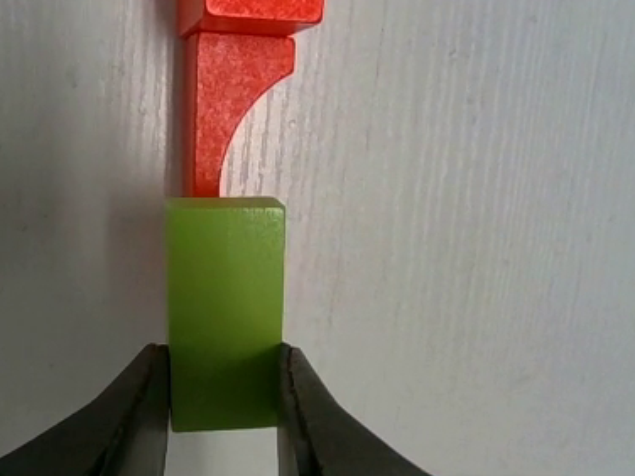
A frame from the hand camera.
Tell me the distance between the camera and point column 76, row 331. It's 18.3 cm away.
What's the distance from my viewpoint to point column 93, row 167? 17.6 cm from the camera.
For this image, determine the depth of point column 196, row 465. About 20.2 cm.
hey which is further back, point column 127, row 446 or point column 49, row 37 Point column 49, row 37 sits farther back.
I need the actual distance from point column 76, row 331 to point column 196, row 465, not the on-screen one. Around 5.8 cm, point to point.
am i right that point column 9, row 198 is further from camera than point column 463, row 85 No
Q: distance between point column 463, row 85 and point column 93, row 167? Close to 11.0 cm.
